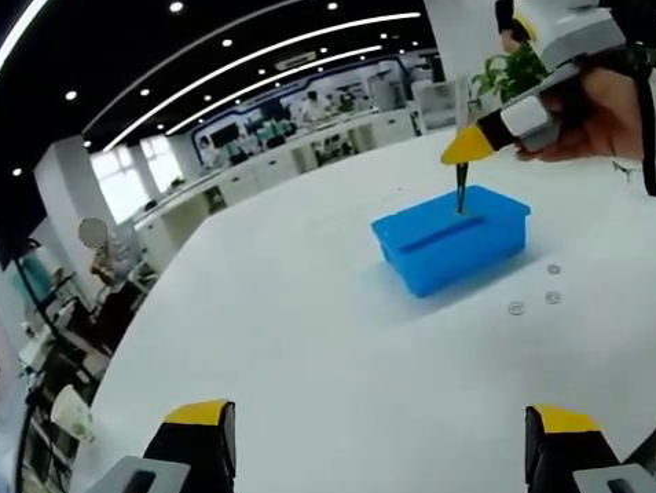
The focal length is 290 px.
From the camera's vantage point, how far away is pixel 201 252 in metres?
0.744

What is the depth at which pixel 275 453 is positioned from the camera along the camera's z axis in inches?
7.69

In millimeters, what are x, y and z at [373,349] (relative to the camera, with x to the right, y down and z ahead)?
(41, 97, 259)

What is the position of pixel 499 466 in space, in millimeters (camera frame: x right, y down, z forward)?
(102, 141, 121)

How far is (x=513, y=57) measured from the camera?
1.629 feet

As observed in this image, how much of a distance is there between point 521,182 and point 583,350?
384mm

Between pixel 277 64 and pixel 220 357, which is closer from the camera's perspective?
pixel 220 357

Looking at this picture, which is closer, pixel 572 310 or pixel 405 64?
pixel 572 310

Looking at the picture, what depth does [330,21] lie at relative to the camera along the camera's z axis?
363.5cm

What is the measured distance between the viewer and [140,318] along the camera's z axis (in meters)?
0.547

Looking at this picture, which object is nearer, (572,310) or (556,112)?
(556,112)

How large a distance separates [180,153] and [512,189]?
618.0 centimetres

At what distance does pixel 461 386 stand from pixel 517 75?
69.8 centimetres

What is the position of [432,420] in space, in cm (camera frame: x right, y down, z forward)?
(7.1, 12.7, 17.4)

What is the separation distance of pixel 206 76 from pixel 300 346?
5228 millimetres

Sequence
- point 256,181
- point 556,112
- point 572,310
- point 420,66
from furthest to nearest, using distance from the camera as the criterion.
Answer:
point 420,66, point 256,181, point 572,310, point 556,112

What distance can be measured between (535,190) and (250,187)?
8.479ft

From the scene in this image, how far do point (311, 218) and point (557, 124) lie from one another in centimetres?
53.1

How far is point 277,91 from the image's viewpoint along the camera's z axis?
493.6 cm

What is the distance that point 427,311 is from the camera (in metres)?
0.272

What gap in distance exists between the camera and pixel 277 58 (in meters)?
4.620

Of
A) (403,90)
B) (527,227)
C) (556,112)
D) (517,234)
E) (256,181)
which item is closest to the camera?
(556,112)

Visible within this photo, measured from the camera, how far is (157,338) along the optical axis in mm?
444
